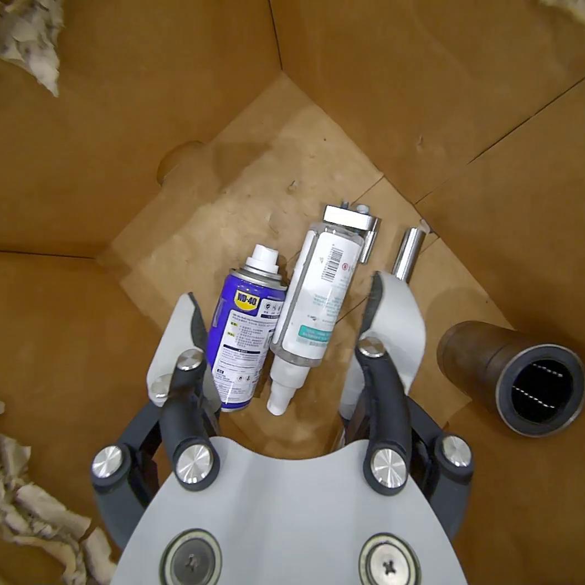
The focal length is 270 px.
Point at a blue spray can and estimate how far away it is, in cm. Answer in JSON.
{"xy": [245, 337], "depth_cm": 17.6}
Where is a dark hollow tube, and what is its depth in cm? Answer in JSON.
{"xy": [509, 373], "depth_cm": 12.9}
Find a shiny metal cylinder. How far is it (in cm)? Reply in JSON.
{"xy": [409, 252], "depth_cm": 19.2}
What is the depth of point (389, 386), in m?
0.073
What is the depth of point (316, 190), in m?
0.207
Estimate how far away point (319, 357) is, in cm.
18.2
